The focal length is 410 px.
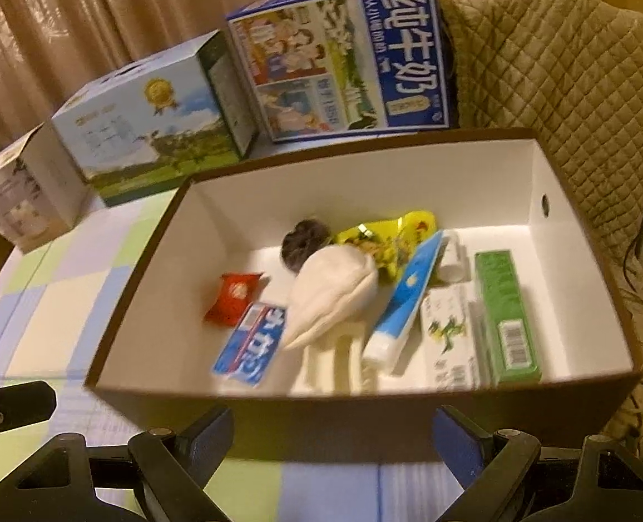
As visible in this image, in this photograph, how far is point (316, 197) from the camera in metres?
0.412

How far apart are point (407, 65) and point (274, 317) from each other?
14.85 inches

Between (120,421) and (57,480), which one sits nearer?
(57,480)

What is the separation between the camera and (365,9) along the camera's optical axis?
459 mm

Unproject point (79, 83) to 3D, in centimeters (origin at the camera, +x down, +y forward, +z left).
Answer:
(-76.3, 139.8, 98.4)

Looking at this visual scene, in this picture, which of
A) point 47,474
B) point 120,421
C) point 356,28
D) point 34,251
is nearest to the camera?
point 47,474

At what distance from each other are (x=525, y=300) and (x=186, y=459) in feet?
1.104

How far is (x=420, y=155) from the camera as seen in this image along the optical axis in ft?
1.191

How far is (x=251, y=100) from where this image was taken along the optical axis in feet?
2.107

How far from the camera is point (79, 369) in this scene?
423 mm

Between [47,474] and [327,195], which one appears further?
[327,195]

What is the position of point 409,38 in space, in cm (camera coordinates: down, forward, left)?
(-29.1, 47.6, -10.9)

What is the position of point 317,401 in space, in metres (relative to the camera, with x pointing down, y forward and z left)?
(0.069, 0.199, 0.002)

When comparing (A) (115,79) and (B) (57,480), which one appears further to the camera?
(A) (115,79)

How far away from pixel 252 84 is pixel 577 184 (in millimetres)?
568

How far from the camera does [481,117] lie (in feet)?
1.909

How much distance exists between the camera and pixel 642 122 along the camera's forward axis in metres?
0.529

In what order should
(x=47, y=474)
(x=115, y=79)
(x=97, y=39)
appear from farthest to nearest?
1. (x=97, y=39)
2. (x=115, y=79)
3. (x=47, y=474)

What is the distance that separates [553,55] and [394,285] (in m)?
0.455

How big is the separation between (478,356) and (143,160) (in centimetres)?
55.3

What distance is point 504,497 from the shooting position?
60 millimetres

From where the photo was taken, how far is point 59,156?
2.150 feet

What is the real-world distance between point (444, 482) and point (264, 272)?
282 millimetres
